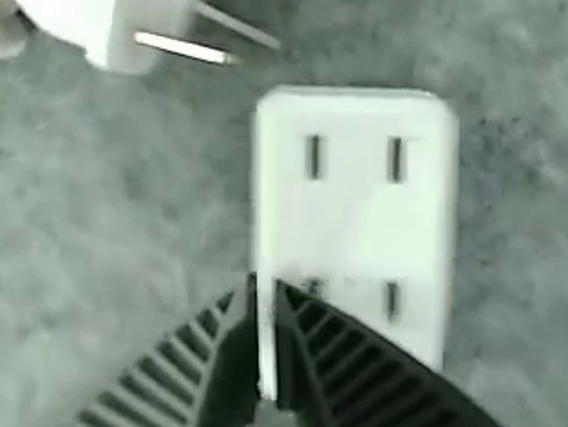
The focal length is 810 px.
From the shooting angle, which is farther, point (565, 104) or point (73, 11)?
point (565, 104)

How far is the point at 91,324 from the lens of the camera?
0.146m

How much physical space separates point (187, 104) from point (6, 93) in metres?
0.030

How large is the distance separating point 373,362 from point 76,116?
2.62 inches

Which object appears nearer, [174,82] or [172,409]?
[172,409]

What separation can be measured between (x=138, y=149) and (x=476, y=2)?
0.062 meters

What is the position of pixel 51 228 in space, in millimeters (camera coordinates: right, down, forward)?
(-39, 3, 143)

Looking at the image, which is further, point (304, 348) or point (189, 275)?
point (189, 275)

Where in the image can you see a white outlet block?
(353, 190)

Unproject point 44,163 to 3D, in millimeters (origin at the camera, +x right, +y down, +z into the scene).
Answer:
(-40, -8, 141)

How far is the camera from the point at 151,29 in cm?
11.9

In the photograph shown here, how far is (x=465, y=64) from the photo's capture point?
135mm

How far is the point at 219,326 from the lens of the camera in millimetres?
113

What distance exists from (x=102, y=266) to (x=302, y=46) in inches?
2.02

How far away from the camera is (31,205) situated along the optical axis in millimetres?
142

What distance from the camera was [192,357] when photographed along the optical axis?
0.108 metres

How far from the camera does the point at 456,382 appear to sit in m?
0.147

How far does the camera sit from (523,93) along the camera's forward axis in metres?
0.136
